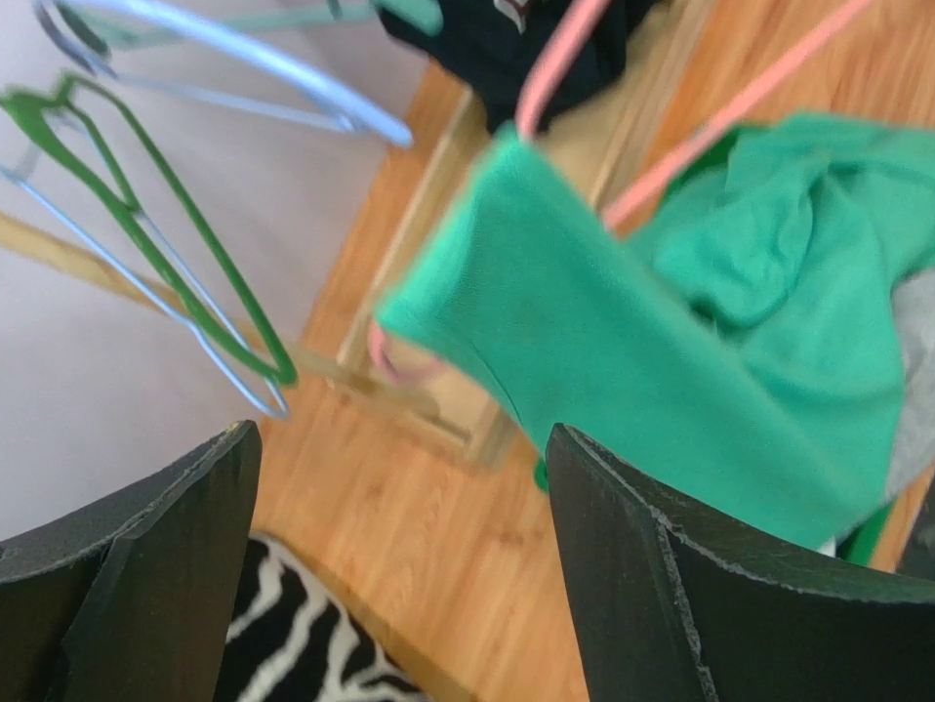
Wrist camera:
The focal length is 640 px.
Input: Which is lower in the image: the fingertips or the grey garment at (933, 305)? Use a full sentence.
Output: The fingertips are lower in the image.
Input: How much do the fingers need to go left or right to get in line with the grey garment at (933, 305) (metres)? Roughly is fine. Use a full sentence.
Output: The lateral move that lines the hand up with the grey garment at (933, 305) is 0.30 m right.
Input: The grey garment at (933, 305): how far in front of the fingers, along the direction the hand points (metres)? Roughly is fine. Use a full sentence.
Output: The remaining forward travel before the fingers are even with the grey garment at (933, 305) is 0.18 m.
